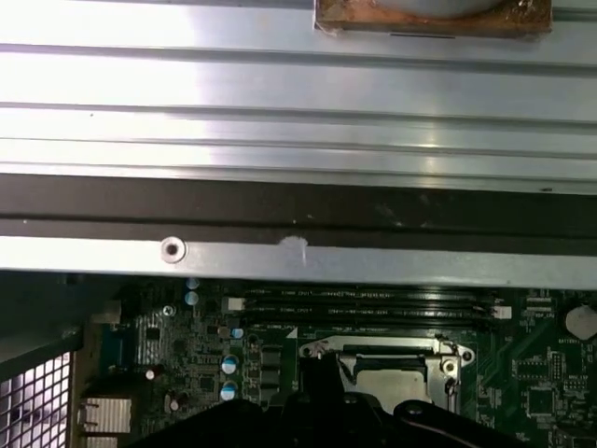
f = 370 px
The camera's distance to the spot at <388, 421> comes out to 4.1 inches.
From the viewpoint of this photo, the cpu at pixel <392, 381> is 8.2 inches away.
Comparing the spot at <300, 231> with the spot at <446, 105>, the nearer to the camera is the spot at <300, 231>.
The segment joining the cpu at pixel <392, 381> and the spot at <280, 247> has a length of 6.7 inches.
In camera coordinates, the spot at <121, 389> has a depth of 7.6 inches.
